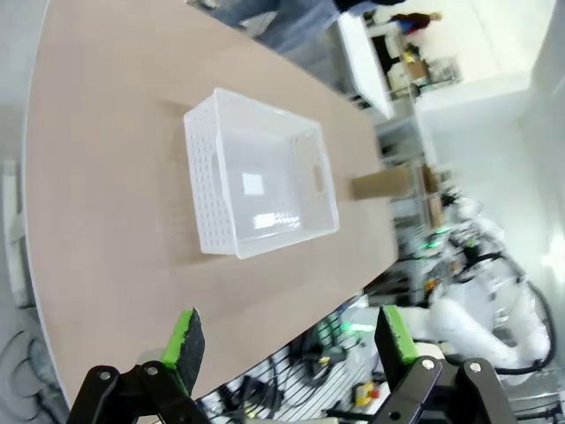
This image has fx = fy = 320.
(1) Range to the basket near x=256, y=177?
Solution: Roughly 53.2 cm.
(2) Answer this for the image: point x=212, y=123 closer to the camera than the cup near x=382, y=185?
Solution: yes
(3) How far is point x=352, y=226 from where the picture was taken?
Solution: Somewhere near 83.8 cm.
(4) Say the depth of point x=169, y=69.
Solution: 39.9 cm.
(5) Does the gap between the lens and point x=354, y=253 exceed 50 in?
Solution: no
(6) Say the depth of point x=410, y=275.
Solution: That's 248.3 cm.
